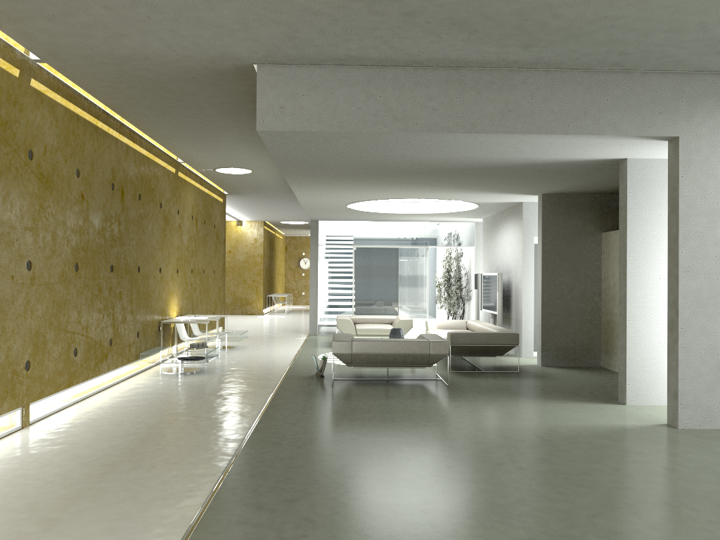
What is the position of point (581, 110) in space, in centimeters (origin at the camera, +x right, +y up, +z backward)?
(204, 147, -575)

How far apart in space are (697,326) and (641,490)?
2311 mm

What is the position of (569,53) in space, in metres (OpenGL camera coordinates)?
(1.79, 1.85, -5.34)

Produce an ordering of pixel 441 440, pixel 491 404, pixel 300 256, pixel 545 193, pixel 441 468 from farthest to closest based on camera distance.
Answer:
1. pixel 300 256
2. pixel 545 193
3. pixel 491 404
4. pixel 441 440
5. pixel 441 468

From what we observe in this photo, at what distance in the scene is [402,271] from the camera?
1470 cm

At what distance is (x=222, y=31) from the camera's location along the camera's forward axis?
493 centimetres

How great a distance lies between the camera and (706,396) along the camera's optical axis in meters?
5.75

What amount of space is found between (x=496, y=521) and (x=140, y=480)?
7.64ft

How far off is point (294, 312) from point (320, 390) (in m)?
16.2

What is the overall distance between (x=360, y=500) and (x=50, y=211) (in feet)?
13.7

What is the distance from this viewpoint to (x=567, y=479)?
426cm

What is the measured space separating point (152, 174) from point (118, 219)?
1557 millimetres

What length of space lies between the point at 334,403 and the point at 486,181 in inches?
151

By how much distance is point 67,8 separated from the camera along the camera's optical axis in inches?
178

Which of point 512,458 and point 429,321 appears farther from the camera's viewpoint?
point 429,321

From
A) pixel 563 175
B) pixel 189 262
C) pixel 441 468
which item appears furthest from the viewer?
pixel 189 262

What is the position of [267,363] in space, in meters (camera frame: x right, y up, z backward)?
(-1.45, -1.47, -9.76)

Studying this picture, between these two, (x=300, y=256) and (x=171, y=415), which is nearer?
(x=171, y=415)

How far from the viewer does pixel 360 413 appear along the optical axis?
626 centimetres

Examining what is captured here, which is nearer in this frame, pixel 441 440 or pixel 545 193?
pixel 441 440

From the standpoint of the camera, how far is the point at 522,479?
427 cm

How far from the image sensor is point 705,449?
16.6ft

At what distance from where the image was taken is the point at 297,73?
5689 mm
